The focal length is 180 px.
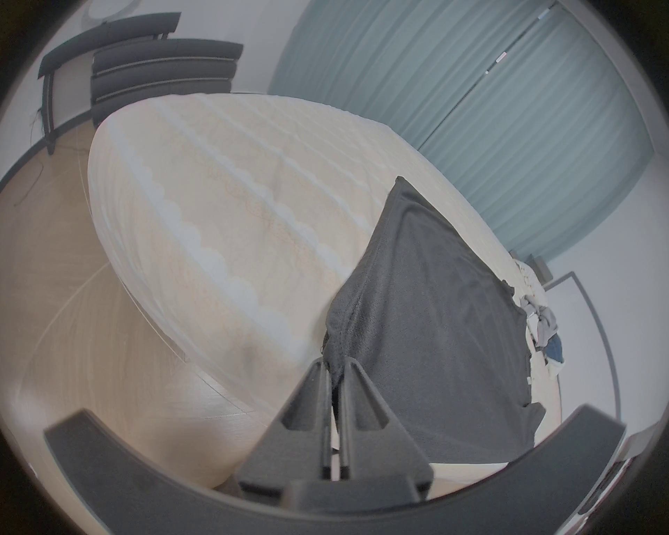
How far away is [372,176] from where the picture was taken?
0.306 meters

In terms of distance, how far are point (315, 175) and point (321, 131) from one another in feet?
0.664

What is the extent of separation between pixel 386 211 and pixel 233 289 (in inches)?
8.63

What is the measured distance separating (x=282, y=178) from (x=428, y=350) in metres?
0.235

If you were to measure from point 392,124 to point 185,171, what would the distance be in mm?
1686

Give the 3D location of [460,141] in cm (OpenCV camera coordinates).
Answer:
(98.0, -98.0, 103.8)

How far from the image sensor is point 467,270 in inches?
12.07

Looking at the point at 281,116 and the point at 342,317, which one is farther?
the point at 281,116

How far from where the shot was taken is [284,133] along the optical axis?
24.5 cm

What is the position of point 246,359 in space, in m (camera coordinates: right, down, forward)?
(-0.058, 0.061, 0.106)

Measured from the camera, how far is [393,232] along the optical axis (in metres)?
0.224

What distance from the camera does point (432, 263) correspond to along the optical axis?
0.242m

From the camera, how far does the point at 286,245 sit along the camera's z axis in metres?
0.141

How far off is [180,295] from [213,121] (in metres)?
0.245

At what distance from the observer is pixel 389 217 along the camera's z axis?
0.787 ft

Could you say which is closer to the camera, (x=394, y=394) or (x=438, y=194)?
(x=394, y=394)

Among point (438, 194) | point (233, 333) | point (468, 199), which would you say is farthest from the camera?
point (468, 199)

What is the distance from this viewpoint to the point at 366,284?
0.509 ft

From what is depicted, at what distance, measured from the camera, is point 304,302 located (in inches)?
4.96

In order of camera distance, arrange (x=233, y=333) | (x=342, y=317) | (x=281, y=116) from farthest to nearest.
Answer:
1. (x=281, y=116)
2. (x=342, y=317)
3. (x=233, y=333)

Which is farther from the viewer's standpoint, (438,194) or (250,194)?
(438,194)

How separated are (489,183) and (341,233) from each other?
1.702 meters

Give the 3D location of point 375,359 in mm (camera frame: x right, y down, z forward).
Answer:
(31, 69, 126)
